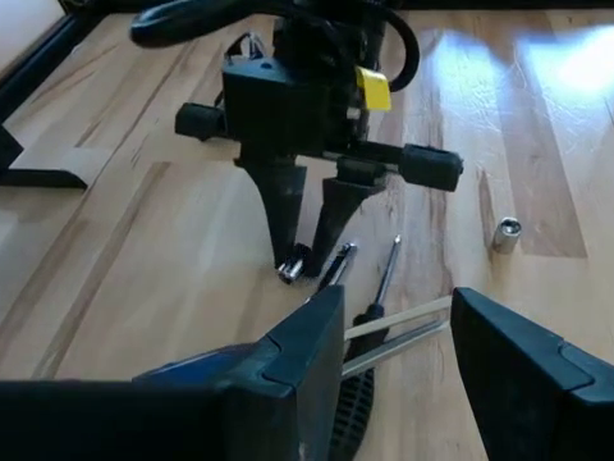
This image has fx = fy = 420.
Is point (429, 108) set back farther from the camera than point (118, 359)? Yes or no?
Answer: yes
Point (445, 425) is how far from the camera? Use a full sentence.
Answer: The distance from the camera to point (445, 425) is 21.6 cm.
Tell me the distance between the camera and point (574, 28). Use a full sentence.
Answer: Looking through the camera, point (574, 28) is about 43.5 cm away.
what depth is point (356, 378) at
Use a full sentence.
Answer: The picture puts point (356, 378) at a depth of 23.0 cm.
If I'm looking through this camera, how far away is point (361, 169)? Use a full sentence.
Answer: From the look of it, point (361, 169) is 22.6 cm from the camera.
